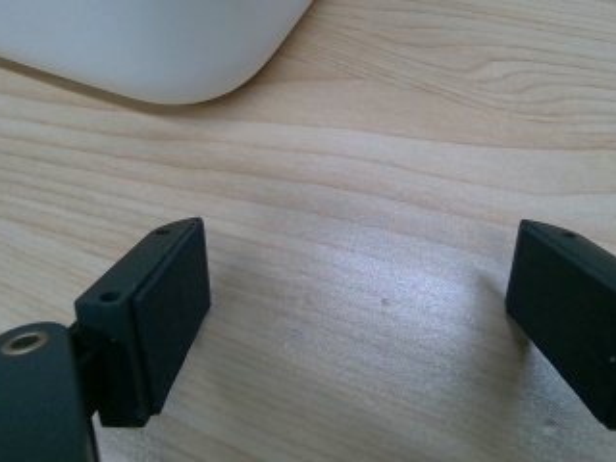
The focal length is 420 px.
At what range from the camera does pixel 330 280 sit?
0.363 ft

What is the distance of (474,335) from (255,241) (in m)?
0.062

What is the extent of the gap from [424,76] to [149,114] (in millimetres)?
93

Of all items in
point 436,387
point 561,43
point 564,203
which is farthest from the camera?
point 561,43

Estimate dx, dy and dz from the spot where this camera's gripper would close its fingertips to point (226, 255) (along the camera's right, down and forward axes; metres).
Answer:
(-0.035, 0.000, 0.002)

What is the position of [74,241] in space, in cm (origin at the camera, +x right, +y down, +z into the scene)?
(-6.3, 0.3, 11.5)

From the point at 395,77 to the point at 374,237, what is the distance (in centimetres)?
6.2

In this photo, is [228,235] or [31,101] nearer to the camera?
[228,235]

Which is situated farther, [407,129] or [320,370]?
[407,129]

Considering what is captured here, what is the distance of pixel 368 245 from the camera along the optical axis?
114 mm

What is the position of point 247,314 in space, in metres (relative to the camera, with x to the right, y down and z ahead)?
(-0.015, 0.021, 0.107)

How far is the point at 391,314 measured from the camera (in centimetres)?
10.6

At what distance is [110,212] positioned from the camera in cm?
11.9

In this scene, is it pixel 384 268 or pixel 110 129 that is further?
pixel 110 129

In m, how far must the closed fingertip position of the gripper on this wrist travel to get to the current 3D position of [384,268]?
0.008

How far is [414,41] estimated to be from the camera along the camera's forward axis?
0.150 meters

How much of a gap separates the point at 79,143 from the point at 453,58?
12.7 centimetres

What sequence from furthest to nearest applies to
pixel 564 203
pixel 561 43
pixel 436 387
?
1. pixel 561 43
2. pixel 564 203
3. pixel 436 387

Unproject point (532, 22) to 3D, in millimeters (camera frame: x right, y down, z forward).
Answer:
(85, -79, 154)

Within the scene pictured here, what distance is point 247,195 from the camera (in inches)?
4.78

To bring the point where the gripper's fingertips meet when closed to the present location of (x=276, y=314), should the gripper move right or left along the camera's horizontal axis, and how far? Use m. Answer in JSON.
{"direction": "left", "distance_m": 0.021}

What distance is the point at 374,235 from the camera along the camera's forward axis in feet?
0.379

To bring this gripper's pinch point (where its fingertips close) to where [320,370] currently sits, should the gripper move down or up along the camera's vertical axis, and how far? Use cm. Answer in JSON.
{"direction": "down", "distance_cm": 2.7}

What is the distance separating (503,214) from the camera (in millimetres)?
118

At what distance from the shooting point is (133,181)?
123 millimetres

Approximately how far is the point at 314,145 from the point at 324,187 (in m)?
0.016

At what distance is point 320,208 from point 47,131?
0.292 ft
